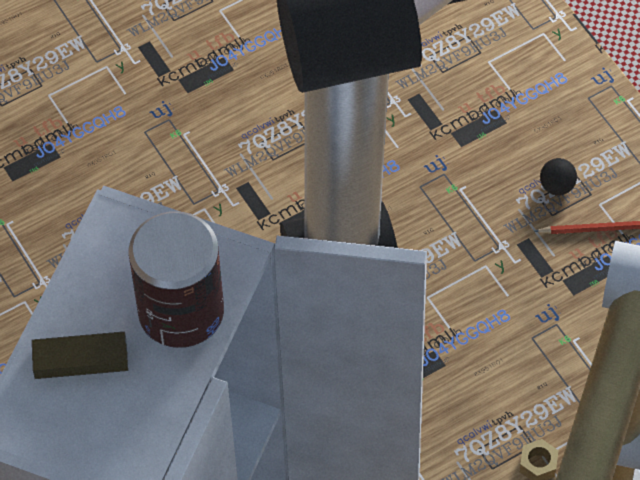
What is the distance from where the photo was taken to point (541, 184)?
3022 mm

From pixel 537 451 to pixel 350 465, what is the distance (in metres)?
0.29

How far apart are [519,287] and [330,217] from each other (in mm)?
393

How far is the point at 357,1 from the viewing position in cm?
233.0

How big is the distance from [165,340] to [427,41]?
99.7 centimetres

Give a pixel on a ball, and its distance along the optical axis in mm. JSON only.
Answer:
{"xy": [558, 176], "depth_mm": 3000}

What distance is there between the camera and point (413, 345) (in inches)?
95.25

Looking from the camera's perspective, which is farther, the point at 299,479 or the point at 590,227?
the point at 590,227

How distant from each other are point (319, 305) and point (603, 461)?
0.29 m

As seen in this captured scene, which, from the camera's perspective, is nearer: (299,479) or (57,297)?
(57,297)

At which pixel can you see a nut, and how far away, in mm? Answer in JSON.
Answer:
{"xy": [540, 450], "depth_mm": 2854}

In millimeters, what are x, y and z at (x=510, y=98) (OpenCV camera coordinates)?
(224, -166, 3104)

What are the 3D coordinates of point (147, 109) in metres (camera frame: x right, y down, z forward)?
(-0.203, -0.153, 3.105)

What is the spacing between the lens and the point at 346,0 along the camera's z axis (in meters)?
2.33

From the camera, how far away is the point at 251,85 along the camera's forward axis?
10.236ft

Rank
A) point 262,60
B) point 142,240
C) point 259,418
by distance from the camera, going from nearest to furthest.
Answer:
point 142,240
point 259,418
point 262,60

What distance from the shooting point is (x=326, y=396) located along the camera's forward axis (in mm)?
2529

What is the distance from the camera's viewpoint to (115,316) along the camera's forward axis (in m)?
2.27

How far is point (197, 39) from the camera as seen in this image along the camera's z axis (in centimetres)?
315.5
